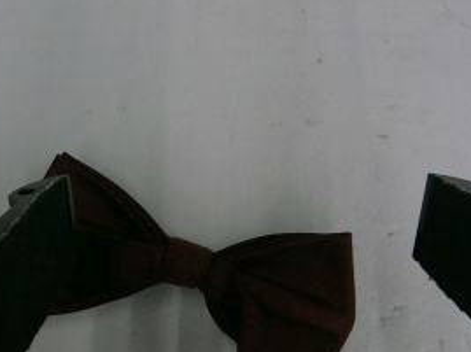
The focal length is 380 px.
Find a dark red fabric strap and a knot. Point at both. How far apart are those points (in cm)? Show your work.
Dark red fabric strap: at (275, 282), depth ≈ 13.0 cm
Knot: at (188, 258), depth ≈ 13.2 cm
Gap across the image ≈ 3.1 cm
Depth gap = 13.2 - 13.0 = 0.2 cm
Total distance = √(gap across the image² + depth gap²) = √(3.1² + 0.2²) = 3.1 cm
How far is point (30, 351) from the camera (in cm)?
13.4
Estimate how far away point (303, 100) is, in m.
0.165
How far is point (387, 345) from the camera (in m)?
0.139
